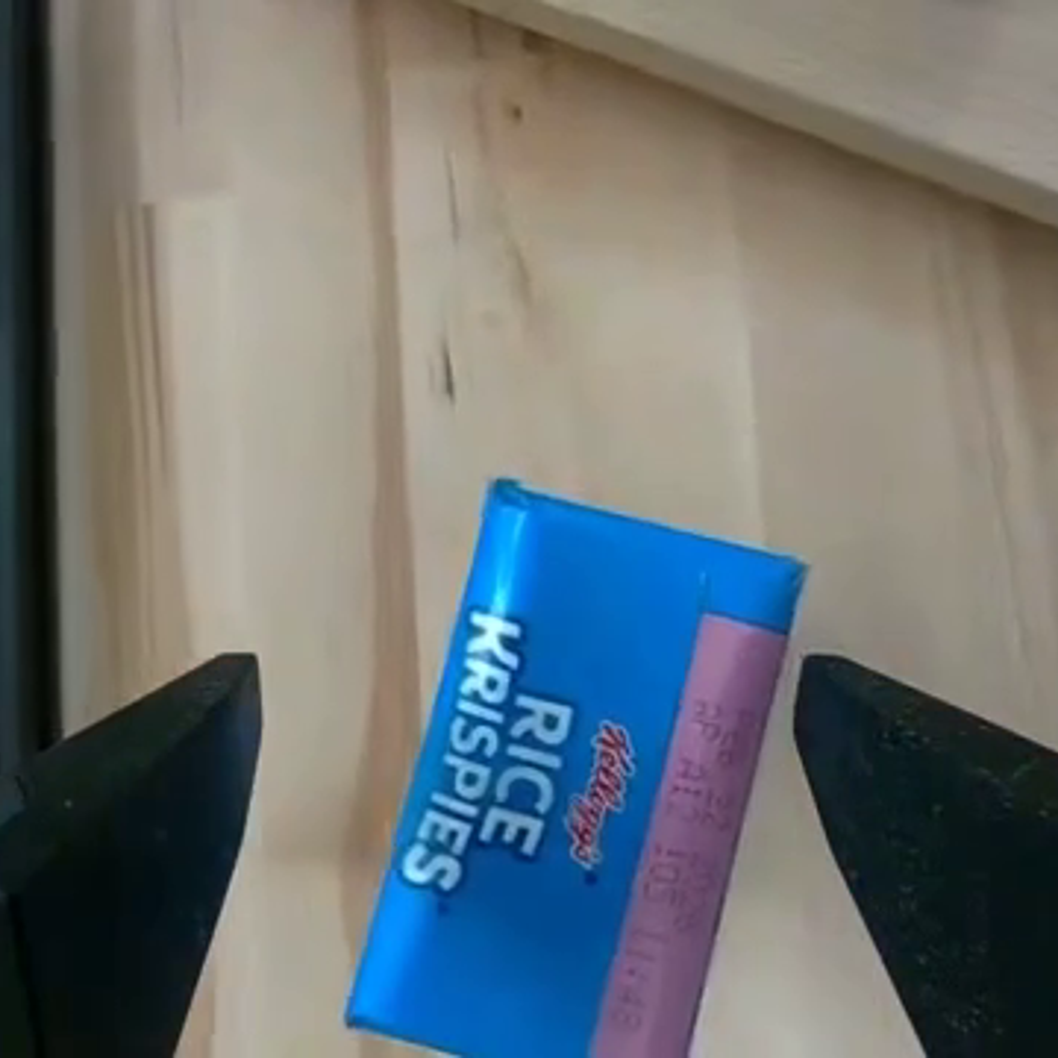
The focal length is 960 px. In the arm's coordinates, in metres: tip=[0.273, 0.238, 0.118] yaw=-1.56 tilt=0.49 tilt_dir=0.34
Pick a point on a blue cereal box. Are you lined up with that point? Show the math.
Blue cereal box: pixel (574, 792)
Where the gripper would land: (546, 701)
Error right in the image ≈ 0.004 m
Error up in the image ≈ -0.010 m
Image right, in the arm's axes = (cos(yaw), sin(yaw)) = (cos(-1.56), sin(-1.56)) = (0.011, -1.000)
Image up, in the arm's axes = (-sin(yaw), cos(yaw)) = (1.000, 0.011)
Move = error right · image right + error up · image up = 0.004 · (0.011, -1.000) + (-0.010) · (1.000, 0.011) = (-0.010, -0.004) m
Goal = tip + move = (0.273, 0.238) + (-0.010, -0.004) = (0.263, 0.234) m
Distance to move = √((-0.010)² + (-0.004)²) = 0.011 m
Lined up (within 0.02 m)? 0.011 < 0.02, so yes
